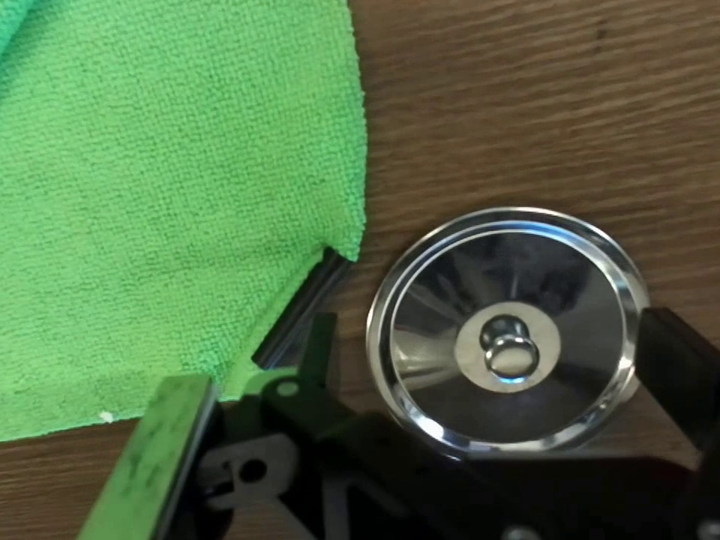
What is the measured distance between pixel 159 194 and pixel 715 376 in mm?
169

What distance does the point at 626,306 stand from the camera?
0.182 metres

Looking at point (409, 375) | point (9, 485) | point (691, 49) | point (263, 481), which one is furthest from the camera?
point (9, 485)

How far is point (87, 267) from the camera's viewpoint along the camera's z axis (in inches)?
7.77

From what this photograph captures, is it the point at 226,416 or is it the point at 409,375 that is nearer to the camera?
the point at 226,416

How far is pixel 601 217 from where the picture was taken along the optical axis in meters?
0.177

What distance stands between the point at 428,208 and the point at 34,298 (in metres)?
0.141

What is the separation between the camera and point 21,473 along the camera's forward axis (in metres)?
0.229

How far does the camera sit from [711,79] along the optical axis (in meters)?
0.161

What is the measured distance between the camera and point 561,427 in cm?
20.0

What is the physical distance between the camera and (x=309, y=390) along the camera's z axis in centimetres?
11.5

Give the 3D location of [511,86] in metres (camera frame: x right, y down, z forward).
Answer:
(0.048, -0.058, 0.170)

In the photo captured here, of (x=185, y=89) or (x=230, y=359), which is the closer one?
(x=185, y=89)

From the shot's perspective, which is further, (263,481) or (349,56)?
(349,56)

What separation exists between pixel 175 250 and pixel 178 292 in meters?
0.015

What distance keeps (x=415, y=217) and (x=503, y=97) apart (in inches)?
1.87

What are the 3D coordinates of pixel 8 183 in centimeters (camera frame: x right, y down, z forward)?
(-11.5, -2.9, 19.0)

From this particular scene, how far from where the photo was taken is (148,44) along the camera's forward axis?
17.6 cm

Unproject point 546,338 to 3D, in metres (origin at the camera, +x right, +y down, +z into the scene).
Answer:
(0.066, 0.024, 0.191)

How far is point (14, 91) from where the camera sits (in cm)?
18.2

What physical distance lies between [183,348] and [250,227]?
52mm

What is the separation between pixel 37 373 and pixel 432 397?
145 mm

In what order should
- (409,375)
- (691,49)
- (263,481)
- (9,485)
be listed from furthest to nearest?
1. (9,485)
2. (409,375)
3. (691,49)
4. (263,481)
